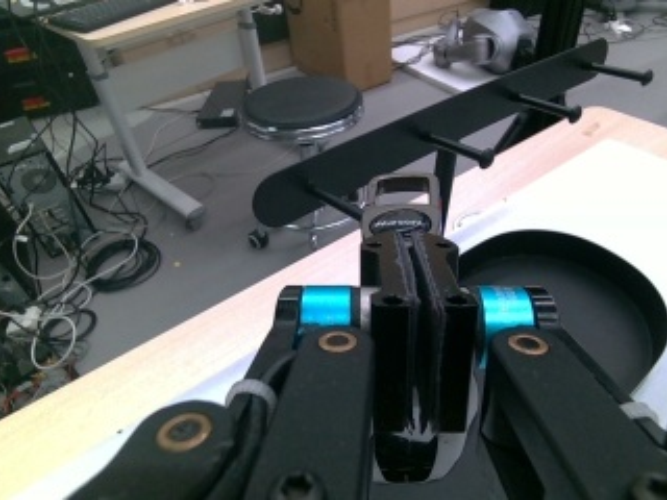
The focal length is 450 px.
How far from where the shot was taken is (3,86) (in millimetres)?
2211

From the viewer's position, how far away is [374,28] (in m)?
2.104

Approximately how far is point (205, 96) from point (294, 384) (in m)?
2.569

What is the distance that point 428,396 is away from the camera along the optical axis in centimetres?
8.3

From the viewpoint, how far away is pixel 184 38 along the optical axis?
1.670 meters

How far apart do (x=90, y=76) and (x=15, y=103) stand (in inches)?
43.55

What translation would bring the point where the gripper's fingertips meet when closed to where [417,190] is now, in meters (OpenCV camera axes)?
(0.015, -0.030, 0.057)

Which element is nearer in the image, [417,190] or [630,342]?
[417,190]

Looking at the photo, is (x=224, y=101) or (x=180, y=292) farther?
(x=224, y=101)

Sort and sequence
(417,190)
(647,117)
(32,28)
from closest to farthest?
(417,190), (647,117), (32,28)

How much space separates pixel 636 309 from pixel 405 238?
0.326 metres

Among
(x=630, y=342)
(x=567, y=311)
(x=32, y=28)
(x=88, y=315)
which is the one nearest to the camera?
(x=630, y=342)

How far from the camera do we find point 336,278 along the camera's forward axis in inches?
16.82

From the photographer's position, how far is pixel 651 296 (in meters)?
0.330

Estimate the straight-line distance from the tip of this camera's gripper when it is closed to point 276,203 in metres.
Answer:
0.086

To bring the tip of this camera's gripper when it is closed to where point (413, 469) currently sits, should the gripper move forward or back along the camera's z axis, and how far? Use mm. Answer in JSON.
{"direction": "back", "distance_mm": 26}

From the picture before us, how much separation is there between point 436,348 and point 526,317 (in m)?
0.017

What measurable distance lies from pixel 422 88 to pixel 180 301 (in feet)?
5.339

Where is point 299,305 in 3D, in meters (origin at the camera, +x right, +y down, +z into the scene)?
(-0.006, 0.010, 0.087)

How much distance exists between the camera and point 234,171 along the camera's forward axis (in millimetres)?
1804

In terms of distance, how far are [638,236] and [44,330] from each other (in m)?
1.375

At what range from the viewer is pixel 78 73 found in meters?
2.303

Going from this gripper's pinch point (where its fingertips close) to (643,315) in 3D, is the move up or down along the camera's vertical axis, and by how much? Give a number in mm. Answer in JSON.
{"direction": "down", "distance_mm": 44}

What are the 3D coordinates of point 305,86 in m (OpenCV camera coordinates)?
(-0.074, -0.440, 1.222)

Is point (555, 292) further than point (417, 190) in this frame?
Yes

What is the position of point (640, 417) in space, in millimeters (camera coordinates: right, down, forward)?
(41, 23, 58)

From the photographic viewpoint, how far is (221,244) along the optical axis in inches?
58.04
